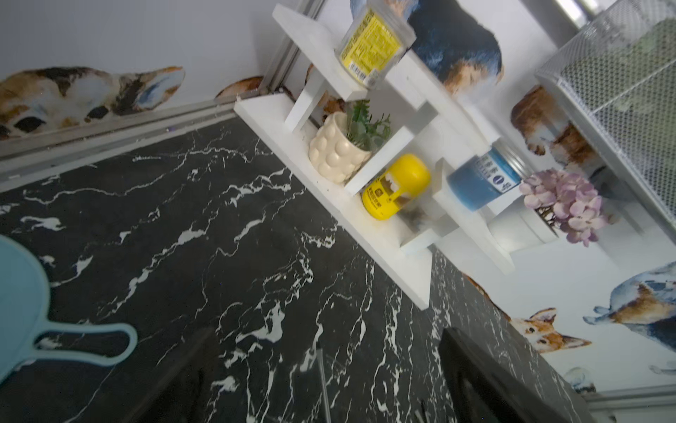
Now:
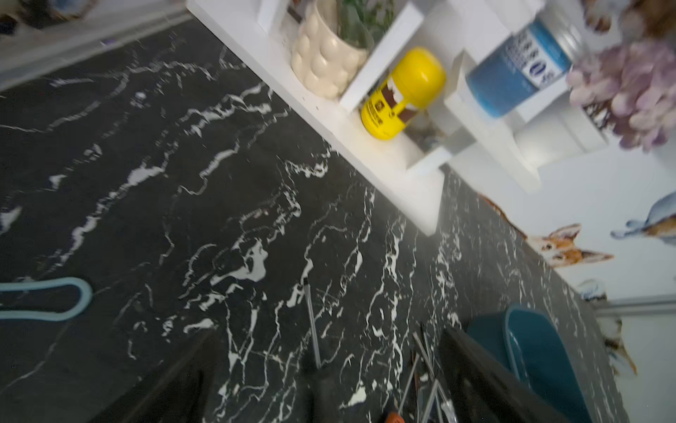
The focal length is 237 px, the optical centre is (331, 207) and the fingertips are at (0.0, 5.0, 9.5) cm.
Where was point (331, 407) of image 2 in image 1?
out of view
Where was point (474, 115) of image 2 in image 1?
[455, 207]
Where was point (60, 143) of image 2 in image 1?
[130, 205]
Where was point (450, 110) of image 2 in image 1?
[437, 201]
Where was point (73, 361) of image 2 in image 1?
[112, 410]
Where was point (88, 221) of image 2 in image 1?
[142, 273]
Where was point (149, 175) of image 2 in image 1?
[194, 236]
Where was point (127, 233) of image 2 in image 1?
[172, 286]
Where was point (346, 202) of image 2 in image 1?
[350, 272]
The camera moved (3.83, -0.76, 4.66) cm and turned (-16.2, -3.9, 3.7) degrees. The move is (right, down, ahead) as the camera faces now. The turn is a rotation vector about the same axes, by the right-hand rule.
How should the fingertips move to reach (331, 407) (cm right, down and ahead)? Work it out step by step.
In image 1: out of view, so can't triangulate
Depth ≈ 22.3 cm
Right of the camera ≈ 0.1 cm
Down from the camera ≈ 17.6 cm
Offset = (right, down, depth) - fingertips = (0.1, 17.6, 22.3) - (0.0, 5.0, 9.5) = (0.1, 12.6, 12.8) cm
Between the fingers? no
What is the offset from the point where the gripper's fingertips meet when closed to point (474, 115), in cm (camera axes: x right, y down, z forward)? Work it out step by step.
In image 1: (455, 207)
Lens distortion: small, but non-square pixels can throw off triangulation
Depth ≈ 26.0 cm
Right of the camera ≈ 15.7 cm
Down from the camera ≈ -9.4 cm
Offset = (right, down, depth) - fingertips = (15.7, -9.4, 26.0) - (0.0, 5.0, 9.5) = (15.7, -14.4, 16.5) cm
Between the fingers? no
